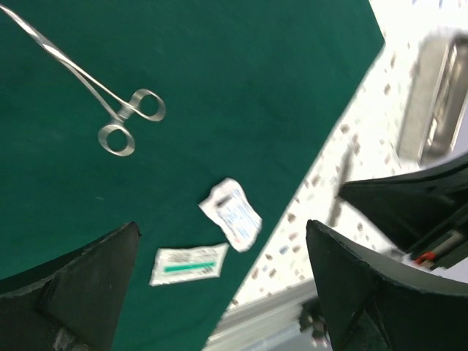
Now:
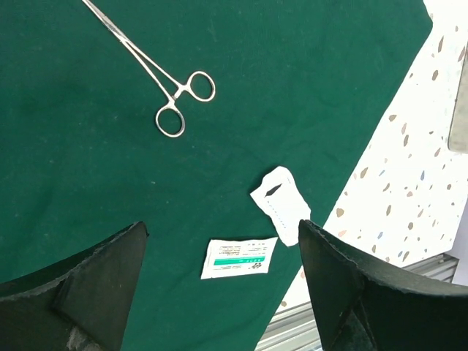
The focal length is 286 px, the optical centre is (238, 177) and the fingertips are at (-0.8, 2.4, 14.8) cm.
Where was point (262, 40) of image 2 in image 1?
[213, 58]
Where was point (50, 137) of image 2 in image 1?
out of view
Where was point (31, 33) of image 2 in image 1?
out of view
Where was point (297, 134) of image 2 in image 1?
[248, 147]
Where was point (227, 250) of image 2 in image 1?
[176, 257]
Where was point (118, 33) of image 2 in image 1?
[61, 55]
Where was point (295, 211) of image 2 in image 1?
[245, 219]
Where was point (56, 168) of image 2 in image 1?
out of view
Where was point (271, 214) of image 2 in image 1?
[221, 223]
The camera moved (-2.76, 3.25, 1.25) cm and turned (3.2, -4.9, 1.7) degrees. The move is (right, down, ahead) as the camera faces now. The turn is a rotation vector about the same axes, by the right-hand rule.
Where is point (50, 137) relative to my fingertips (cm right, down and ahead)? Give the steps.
Match in image 1: out of view, so can't triangulate
Depth by eye ~ 20.5 cm
Right of the camera ~ -13.7 cm
Down from the camera ~ -2.9 cm
Offset = (right, down, depth) - fingertips = (-13.7, -2.9, 20.5) - (-0.8, 2.4, 14.8) = (-12.9, -5.3, 5.7) cm
Between the fingers? no
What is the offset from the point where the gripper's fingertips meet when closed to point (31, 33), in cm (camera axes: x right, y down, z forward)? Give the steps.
Match in image 1: out of view, so can't triangulate
Depth by eye ~ 18.6 cm
Right of the camera ~ -13.7 cm
Down from the camera ~ -9.5 cm
Offset = (right, down, depth) - fingertips = (-13.7, -9.5, 18.6) - (-0.8, 2.4, 14.8) = (-12.9, -11.9, 3.8) cm
Between the fingers? no
